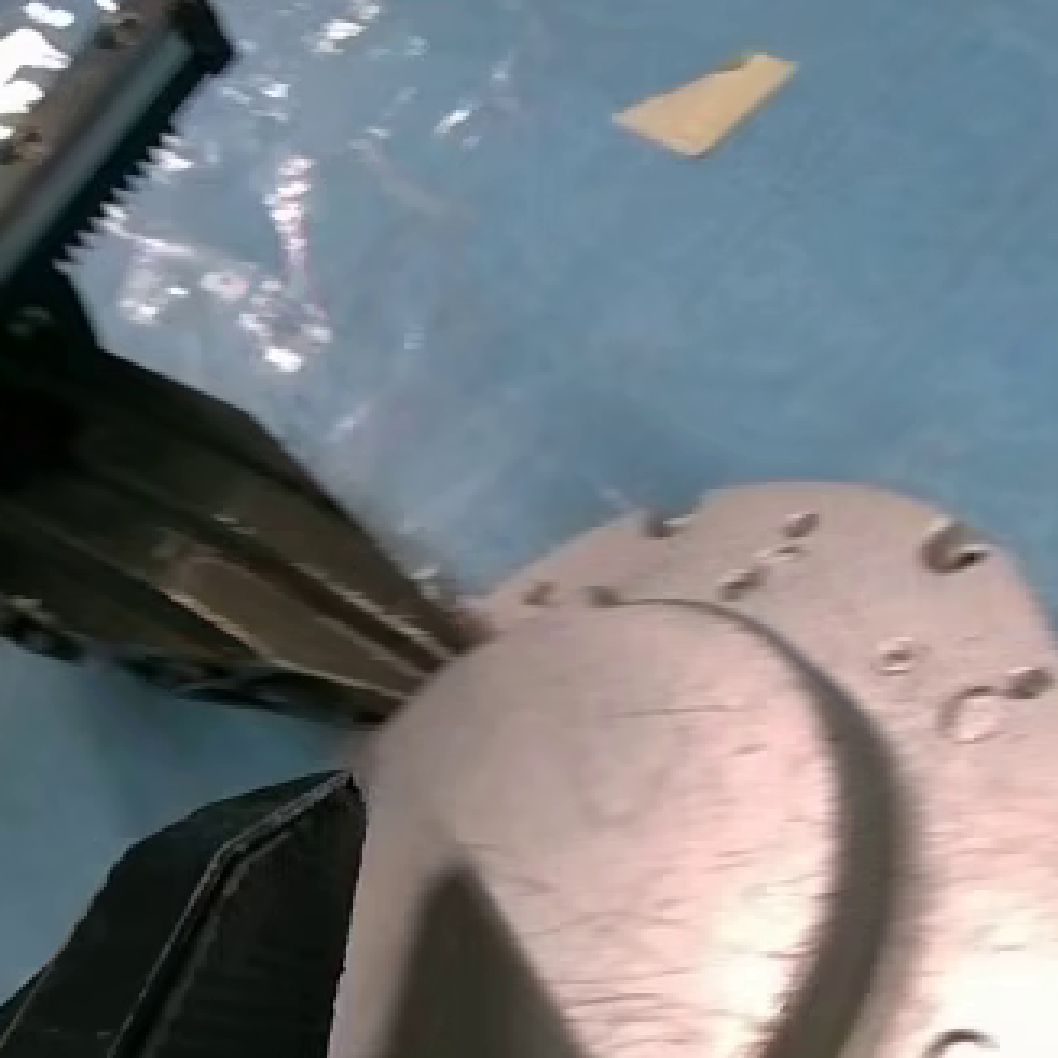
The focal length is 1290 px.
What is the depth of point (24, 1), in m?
0.438
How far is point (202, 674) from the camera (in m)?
0.126
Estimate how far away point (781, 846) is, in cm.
9.2
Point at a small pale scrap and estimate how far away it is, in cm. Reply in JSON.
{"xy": [687, 118], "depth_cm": 22.8}
